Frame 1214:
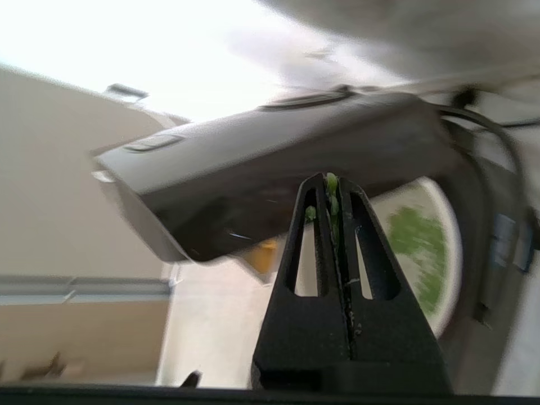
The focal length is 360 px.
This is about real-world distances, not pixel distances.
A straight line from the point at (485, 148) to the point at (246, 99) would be 0.563 meters long.
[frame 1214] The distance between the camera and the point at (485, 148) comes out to 0.320 meters.
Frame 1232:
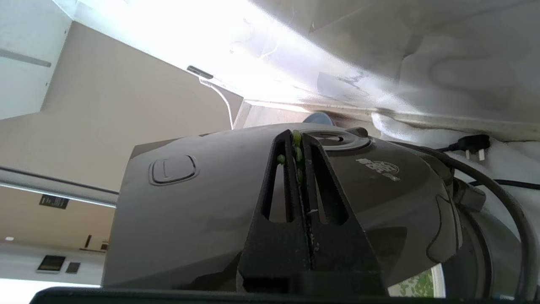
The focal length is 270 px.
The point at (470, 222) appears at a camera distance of 0.240 meters.
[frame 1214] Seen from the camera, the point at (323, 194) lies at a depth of 0.121 meters.
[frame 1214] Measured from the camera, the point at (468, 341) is 0.298 meters away.
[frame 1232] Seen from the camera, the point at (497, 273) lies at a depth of 0.224 meters.
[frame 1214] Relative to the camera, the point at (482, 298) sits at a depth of 0.295 meters.
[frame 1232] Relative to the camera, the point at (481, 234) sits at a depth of 0.234 meters.
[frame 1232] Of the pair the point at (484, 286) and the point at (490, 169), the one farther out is the point at (490, 169).
